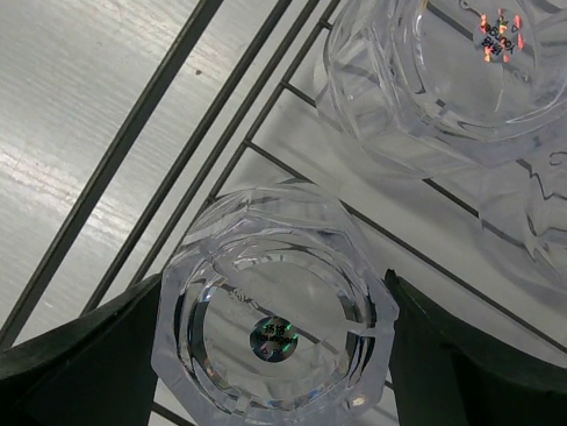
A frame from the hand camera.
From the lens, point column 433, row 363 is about 9.3cm away.
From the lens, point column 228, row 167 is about 22.6cm away.
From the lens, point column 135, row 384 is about 11.6cm away.
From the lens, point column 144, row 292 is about 12.6cm away.
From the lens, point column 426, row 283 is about 23.2cm away.
